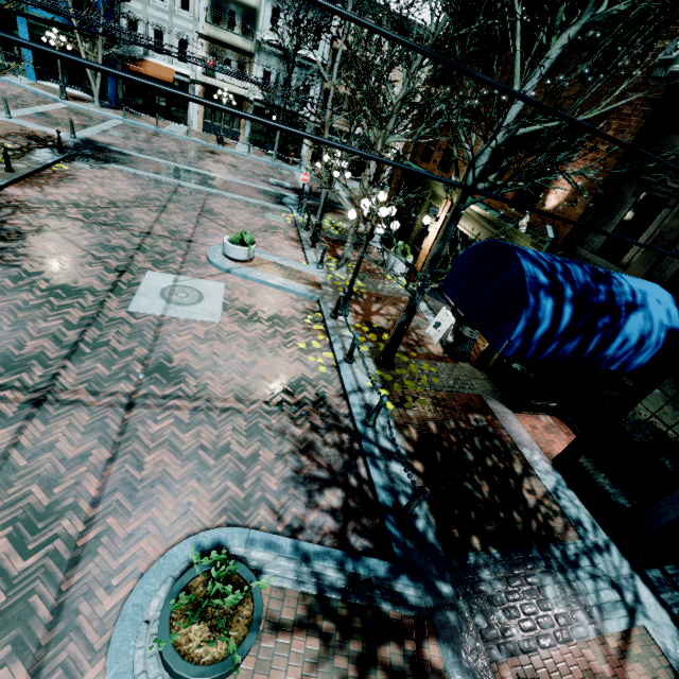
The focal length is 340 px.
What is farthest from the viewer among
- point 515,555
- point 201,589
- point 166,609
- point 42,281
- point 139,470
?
point 42,281

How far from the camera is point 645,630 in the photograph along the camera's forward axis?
538 cm

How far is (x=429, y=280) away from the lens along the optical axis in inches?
295

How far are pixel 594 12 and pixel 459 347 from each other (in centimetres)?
725

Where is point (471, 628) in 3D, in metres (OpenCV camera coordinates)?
(1.81, 3.95, 4.64)

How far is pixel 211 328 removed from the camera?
8344 millimetres

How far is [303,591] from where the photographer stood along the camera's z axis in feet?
14.5

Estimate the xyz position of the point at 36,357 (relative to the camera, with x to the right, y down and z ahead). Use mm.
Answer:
(-5541, 320, 6211)

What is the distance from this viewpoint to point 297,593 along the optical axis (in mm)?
4387

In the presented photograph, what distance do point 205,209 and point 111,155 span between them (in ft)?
22.0

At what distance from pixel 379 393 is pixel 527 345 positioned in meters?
3.04

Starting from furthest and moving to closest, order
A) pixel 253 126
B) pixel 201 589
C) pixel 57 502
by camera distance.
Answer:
1. pixel 253 126
2. pixel 57 502
3. pixel 201 589

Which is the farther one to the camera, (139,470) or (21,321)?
(21,321)

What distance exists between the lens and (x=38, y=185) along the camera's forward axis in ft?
38.6

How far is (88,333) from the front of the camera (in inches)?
277

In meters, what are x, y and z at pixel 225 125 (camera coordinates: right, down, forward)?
(-9.54, -17.88, 28.39)

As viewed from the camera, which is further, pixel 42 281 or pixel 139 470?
pixel 42 281

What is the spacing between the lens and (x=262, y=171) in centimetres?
2366

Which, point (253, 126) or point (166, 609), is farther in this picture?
point (253, 126)

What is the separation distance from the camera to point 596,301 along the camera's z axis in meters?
4.96

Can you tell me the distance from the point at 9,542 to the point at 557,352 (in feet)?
24.9

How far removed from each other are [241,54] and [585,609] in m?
35.1

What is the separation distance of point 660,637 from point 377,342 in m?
7.54
